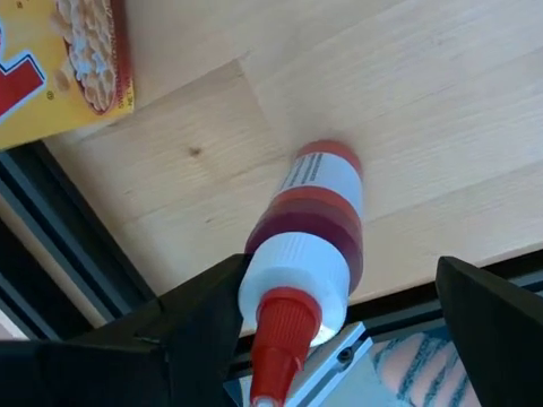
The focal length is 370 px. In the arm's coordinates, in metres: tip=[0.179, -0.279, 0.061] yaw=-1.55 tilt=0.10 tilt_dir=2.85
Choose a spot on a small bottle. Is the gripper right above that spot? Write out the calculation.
Small bottle: pixel (302, 276)
Spot straight below the gripper: (333, 181)
Offset right in the picture ≈ -0.011 m
Offset up in the picture ≈ 0.017 m (measured in the arm's xy plane; from this camera angle, the point appears below the landing spot)
Picture right, in the arm's axes = (cos(yaw), sin(yaw)) = (cos(-1.55), sin(-1.55)) = (0.021, -1.000)
Picture up, in the arm's axes = (-sin(yaw), cos(yaw)) = (1.000, 0.021)
Move = offset right × picture right + offset up × picture up = -0.011 × (0.021, -1.000) + 0.017 × (1.000, 0.021) = (0.017, 0.011) m
New position = tip + move = (0.179, -0.279) + (0.017, 0.011) = (0.196, -0.268) m
Distance to move = √(0.017² + 0.011²) = 0.02025 m
Lined up (within 0.02 m)? 0.02025 ≥ 0.02, so no
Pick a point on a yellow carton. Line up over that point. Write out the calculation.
Yellow carton: pixel (36, 61)
Spot straight below the gripper: (333, 181)
Offset right in the picture ≈ -0.093 m
Offset up in the picture ≈ 0.058 m
Picture right, in the arm's axes = (cos(yaw), sin(yaw)) = (cos(-1.55), sin(-1.55)) = (0.021, -1.000)
Picture up, in the arm's axes = (-sin(yaw), cos(yaw)) = (1.000, 0.021)
Move = offset right × picture right + offset up × picture up = -0.093 × (0.021, -1.000) + 0.058 × (1.000, 0.021) = (0.056, 0.094) m
New position = tip + move = (0.179, -0.279) + (0.056, 0.094) = (0.235, -0.185) m
Distance to move = √(0.056² + 0.094²) = 0.109 m
Lined up before moving (within 0.02 m)? 0.109 ≥ 0.02, so no
